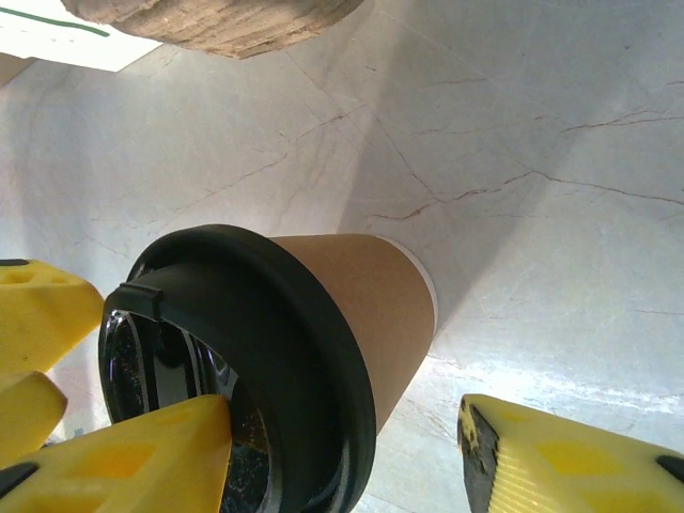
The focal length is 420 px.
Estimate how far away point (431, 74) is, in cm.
15.7
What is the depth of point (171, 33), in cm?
12.2
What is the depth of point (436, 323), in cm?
17.5
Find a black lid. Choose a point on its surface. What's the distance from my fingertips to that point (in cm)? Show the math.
Where the fingertips would meet: at (343, 416), depth ≈ 9.3 cm
Black lid: at (217, 312), depth ≈ 8.5 cm
Ahead = object depth - fingertip depth = 8.5 - 9.3 = -0.8 cm
Right of the fingertips ≈ -2.6 cm
Down from the fingertips ≈ -2.4 cm
Distance = sqrt(ahead^2 + right^2 + down^2) = sqrt((-0.8)^2 + (-2.6)^2 + (-2.4)^2) = 3.6 cm
